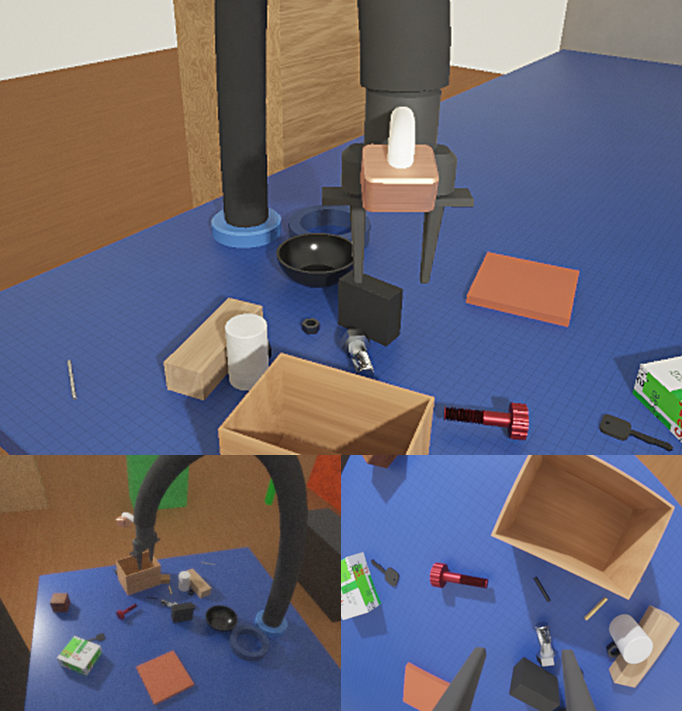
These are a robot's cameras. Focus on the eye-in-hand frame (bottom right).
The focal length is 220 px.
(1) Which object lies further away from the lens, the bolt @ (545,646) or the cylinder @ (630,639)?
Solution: It would be the bolt.
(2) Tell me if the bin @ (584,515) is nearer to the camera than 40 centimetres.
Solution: yes
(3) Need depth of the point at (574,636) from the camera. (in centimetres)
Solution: Approximately 26.5 centimetres.
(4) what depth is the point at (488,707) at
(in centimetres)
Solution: 32.6 centimetres or so.
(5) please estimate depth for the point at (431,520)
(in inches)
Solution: Around 9.6 inches.
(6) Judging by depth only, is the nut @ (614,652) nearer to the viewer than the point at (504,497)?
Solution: no
